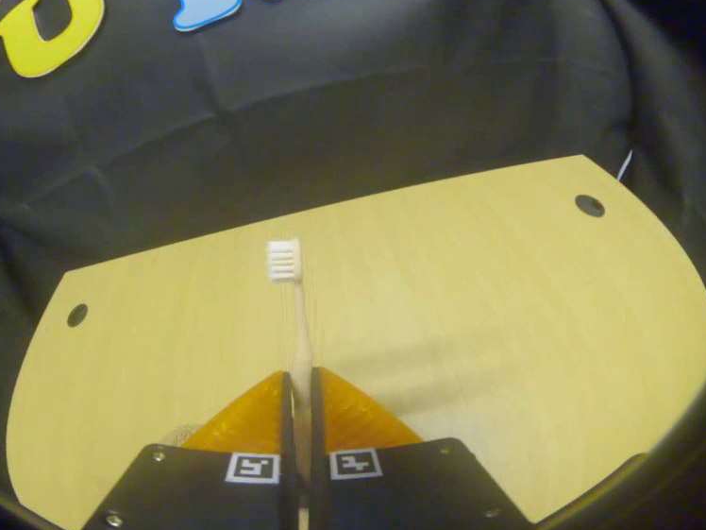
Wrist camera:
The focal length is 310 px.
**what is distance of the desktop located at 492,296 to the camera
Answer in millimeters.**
324 mm

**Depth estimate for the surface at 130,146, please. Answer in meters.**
0.350 m

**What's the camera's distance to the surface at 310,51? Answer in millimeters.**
318 mm

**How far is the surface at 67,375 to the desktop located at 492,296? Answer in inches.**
23.1 in

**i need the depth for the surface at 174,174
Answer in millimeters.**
408 mm

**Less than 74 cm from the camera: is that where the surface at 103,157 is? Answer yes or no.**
yes

